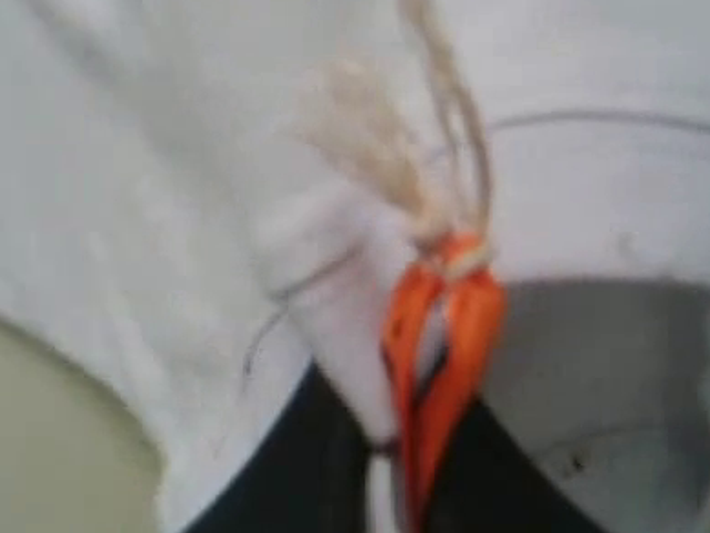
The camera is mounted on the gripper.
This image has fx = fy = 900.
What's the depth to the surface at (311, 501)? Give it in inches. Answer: around 3.2 inches
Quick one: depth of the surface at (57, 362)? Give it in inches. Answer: around 9.7 inches
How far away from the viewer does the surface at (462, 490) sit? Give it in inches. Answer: around 3.2 inches
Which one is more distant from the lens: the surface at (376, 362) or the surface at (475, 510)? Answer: the surface at (376, 362)
